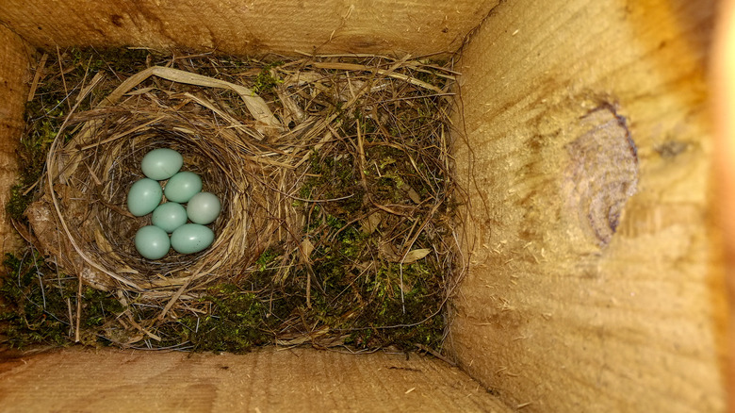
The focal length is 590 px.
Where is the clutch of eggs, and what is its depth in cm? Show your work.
Location: (172, 208)
Opposite edges: (156, 149), (183, 253)
Span in the image = √((183 - 156)² + (253 - 149)²) = 107 px
Real span ≈ 5.5 cm
Distance from the camera = focal length · real span / span in the image = 590 · 5.5 / 107 = 30.3 cm
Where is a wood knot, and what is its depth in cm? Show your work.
Location: (601, 171)
Opposite edges: (599, 244), (605, 105)
Span in the image = √((605 - 599)² + (244 - 105)²) = 139 px
Real span ≈ 4.4 cm
Distance from the camera = focal length · real span / span in the image = 590 · 4.4 / 139 = 18.7 cm
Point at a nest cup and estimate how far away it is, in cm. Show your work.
Location: (121, 167)
Opposite edges: (51, 186), (271, 197)
Span in the image = √((271 - 51)² + (197 - 186)²) = 220 px
Real span ≈ 10.9 cm
Distance from the camera = focal length · real span / span in the image = 590 · 10.9 / 220 = 29.2 cm
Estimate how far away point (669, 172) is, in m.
0.164
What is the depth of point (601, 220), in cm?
18.6
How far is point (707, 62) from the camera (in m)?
0.155
